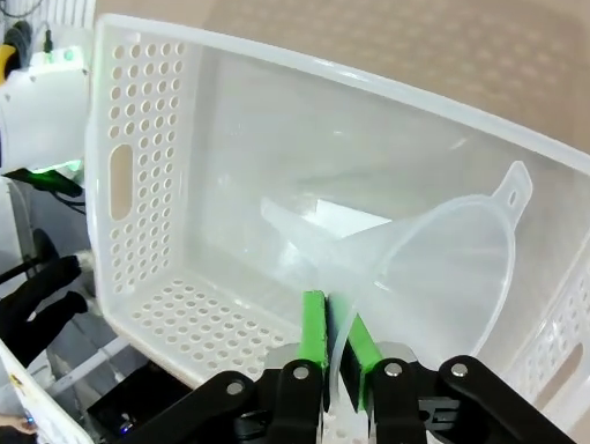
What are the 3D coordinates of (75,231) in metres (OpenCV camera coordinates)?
(-1.181, 0.057, 2.039)

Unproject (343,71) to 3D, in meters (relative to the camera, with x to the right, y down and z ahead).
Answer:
(0.017, -0.054, 0.143)

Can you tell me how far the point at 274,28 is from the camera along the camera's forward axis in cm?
22.6

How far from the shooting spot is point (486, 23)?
6.73 inches

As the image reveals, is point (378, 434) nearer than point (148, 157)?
Yes

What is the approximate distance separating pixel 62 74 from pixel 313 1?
1.348ft

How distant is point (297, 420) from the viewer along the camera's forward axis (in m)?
0.085

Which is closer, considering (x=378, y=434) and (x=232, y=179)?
(x=378, y=434)

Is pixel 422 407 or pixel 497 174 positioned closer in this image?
pixel 422 407

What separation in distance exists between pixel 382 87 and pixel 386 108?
7.9 centimetres

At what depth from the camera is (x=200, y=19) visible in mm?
248

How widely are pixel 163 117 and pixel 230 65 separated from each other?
55 millimetres

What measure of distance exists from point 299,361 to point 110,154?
18.9 cm

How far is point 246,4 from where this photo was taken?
22.8 cm

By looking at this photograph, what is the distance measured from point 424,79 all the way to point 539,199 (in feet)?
0.285

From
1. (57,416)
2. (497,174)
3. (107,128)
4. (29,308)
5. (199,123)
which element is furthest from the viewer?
(29,308)

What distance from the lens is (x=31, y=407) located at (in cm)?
134.3

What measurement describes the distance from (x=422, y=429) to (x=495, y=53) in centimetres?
17.3

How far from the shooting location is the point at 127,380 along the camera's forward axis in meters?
2.072

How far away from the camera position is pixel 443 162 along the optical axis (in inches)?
8.22

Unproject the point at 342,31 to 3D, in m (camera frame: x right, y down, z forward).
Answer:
(0.025, -0.102, 0.208)

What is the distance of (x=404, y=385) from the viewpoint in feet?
0.317

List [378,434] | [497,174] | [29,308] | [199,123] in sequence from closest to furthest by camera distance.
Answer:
1. [378,434]
2. [497,174]
3. [199,123]
4. [29,308]
